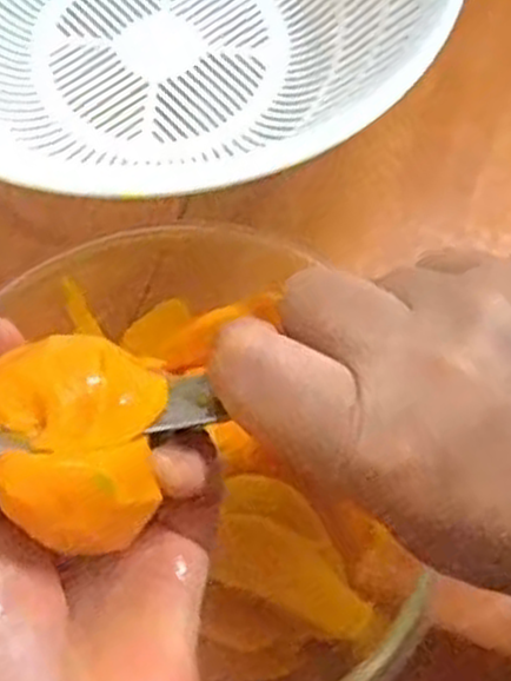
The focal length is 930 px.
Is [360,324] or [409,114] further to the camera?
[409,114]

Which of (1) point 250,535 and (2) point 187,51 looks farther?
(2) point 187,51

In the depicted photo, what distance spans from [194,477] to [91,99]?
0.249 m

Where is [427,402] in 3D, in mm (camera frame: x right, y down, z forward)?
(38, 14, 211)

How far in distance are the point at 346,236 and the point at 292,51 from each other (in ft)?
0.317

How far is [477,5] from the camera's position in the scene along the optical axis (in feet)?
1.524

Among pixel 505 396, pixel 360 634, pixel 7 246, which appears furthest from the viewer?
pixel 7 246

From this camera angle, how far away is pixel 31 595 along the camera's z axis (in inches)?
7.83

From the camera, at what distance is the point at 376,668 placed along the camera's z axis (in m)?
0.256

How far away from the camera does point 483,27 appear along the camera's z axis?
458 mm

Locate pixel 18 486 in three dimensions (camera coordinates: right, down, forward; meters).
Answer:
(-0.048, 0.029, 0.185)

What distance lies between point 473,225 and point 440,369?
0.681 feet

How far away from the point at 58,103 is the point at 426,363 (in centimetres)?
26.2

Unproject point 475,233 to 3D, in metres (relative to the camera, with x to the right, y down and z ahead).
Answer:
(0.094, -0.046, 0.404)

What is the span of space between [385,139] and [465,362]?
22.8 centimetres

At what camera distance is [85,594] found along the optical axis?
0.745ft

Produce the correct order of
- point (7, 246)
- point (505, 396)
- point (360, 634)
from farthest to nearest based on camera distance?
point (7, 246), point (360, 634), point (505, 396)

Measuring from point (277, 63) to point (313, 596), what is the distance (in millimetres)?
245

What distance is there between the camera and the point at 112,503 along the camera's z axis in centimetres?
19.2

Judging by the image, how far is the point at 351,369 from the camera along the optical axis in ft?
0.723

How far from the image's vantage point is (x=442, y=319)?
22.4 centimetres

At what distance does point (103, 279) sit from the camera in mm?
380
